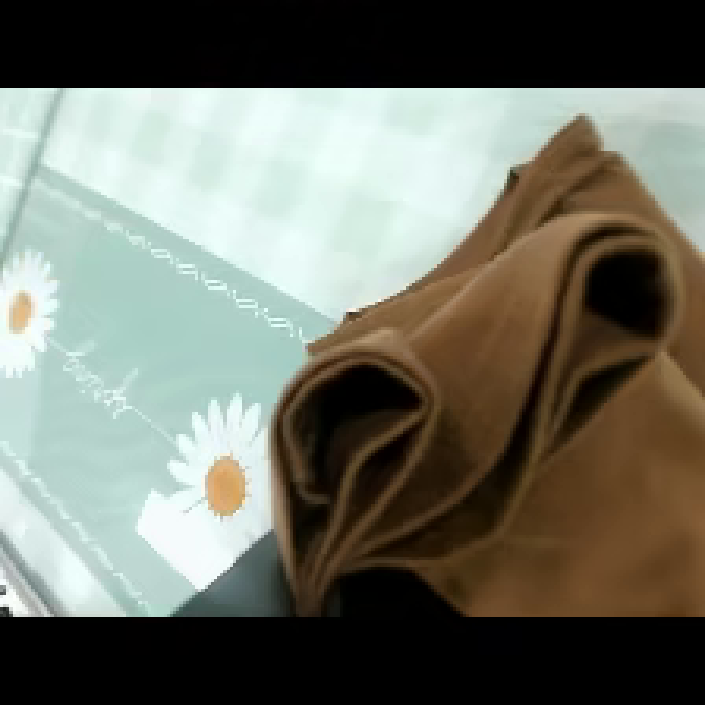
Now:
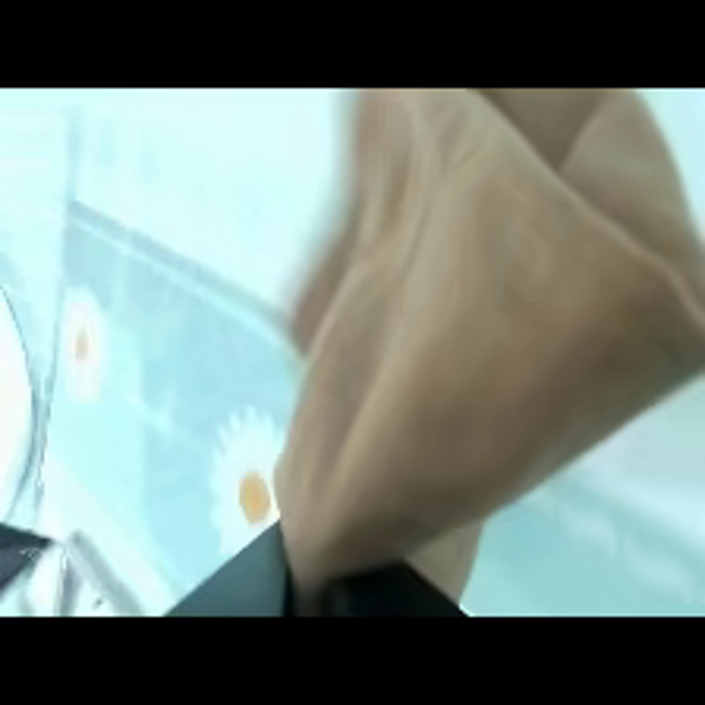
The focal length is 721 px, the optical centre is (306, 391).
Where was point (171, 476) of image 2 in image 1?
[121, 457]
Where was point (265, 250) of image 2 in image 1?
[276, 226]
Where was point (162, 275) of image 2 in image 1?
[140, 243]
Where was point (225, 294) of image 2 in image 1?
[218, 267]
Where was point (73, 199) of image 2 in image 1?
[35, 155]
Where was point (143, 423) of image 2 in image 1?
[92, 398]
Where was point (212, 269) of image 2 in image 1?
[206, 240]
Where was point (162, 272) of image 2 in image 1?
[141, 240]
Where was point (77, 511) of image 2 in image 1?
out of view
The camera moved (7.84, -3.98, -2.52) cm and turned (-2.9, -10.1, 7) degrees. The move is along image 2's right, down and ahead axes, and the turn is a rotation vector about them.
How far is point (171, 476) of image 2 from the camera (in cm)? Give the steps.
Same point in image 1: (121, 457)
Lens distortion: small
Without the rotation = (121, 457) rotated by (2.9, 10.1, -7) degrees = (259, 433)
Parallax in x = 259 - 171 = 88 px
Pixels from centre = 259 - 306 = -47 px
Depth = (focal length * move right - pixels from centre * move ahead) / parallax = (721 * 7.84 - (-47) * (-2.52)) / 88 = (5652.64 - 118.44) / 88 = 5534.2 / 88 = 62.9 cm
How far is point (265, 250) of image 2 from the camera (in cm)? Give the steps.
Same point in image 1: (276, 226)
Lens distortion: small
Without the rotation = (276, 226) rotated by (2.9, 10.1, -7) degrees = (381, 183)
Parallax in x = 381 - 265 = 116 px
Pixels from centre = 381 - 306 = 75 px
Depth = (focal length * move right - pixels from centre * move ahead) / parallax = (721 * 7.84 - 75 * (-2.52)) / 116 = (5652.64 - (-189)) / 116 = 5841.64 / 116 = 50.4 cm
